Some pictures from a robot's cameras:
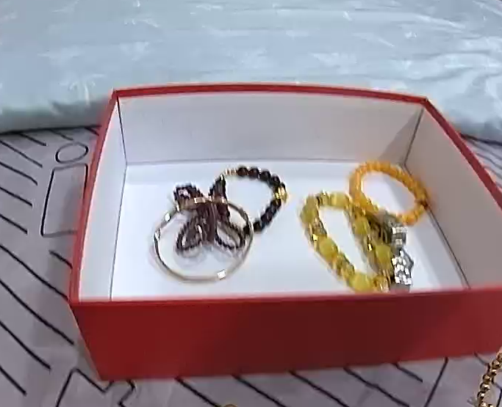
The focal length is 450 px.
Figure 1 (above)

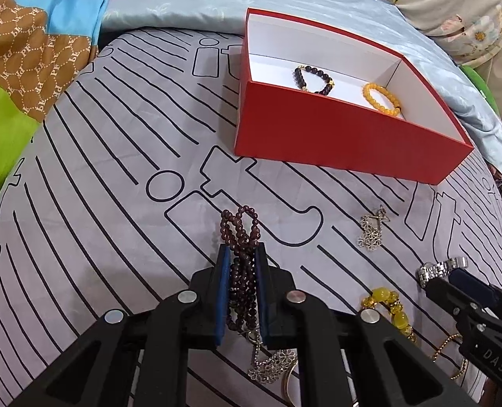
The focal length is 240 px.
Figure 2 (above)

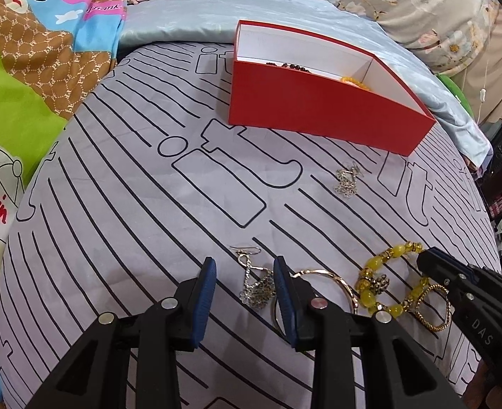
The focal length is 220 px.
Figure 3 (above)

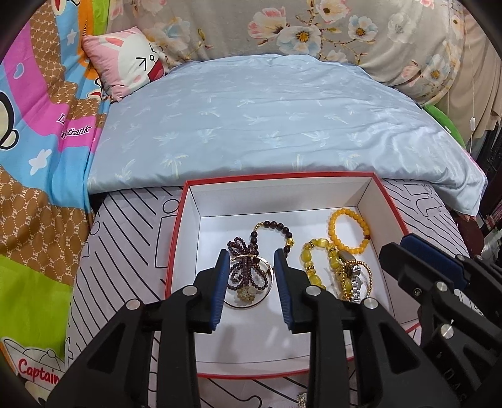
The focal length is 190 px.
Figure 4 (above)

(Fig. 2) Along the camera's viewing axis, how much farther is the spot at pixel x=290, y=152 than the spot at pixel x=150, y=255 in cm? My estimate is 4.2 centimeters.
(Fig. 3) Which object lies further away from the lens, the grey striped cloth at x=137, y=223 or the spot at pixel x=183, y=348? It's the grey striped cloth at x=137, y=223.
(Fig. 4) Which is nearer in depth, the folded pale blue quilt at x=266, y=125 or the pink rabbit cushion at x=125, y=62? The folded pale blue quilt is the nearer one.
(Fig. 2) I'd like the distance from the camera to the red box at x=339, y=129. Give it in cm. Looks like 15.1 centimeters.
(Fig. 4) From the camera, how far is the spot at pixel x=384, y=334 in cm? Roughly 4.7 centimeters.
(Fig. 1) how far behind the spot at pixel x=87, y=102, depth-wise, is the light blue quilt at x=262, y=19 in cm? Looks like 16.3 centimeters.
